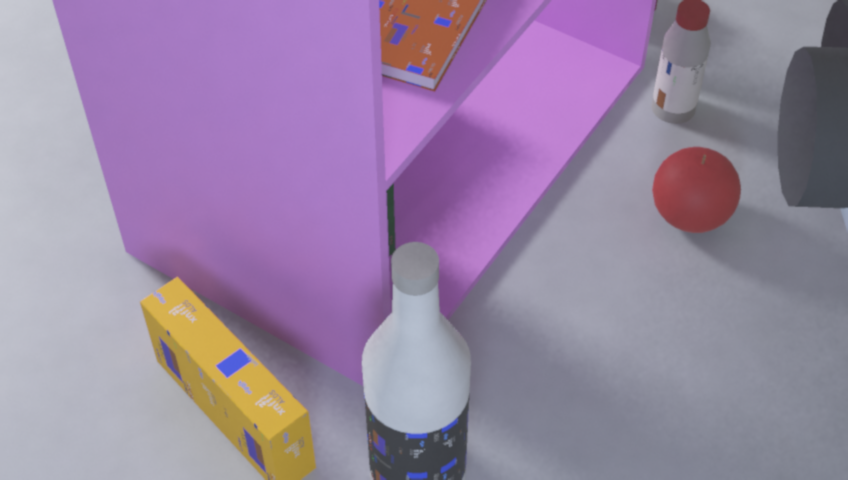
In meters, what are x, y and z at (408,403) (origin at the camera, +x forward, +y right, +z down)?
(0.911, -0.011, 0.111)

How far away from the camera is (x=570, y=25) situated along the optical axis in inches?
54.23

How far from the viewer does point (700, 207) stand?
1190 mm

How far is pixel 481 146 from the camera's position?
129.4 centimetres

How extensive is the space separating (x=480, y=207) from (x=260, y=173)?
311mm

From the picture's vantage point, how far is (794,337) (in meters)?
1.169

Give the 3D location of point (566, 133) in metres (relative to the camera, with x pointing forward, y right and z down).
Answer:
(1.304, 0.139, -0.104)

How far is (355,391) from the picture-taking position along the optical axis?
113.7 centimetres

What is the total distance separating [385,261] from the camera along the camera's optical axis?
0.986 metres

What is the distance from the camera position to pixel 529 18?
1023 millimetres

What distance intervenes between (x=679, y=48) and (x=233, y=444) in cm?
54.7

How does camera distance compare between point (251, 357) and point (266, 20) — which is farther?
point (251, 357)

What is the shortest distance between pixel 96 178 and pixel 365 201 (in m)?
0.445

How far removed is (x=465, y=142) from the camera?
129.7cm

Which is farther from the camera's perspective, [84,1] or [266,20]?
[84,1]

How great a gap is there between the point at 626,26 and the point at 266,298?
471 mm
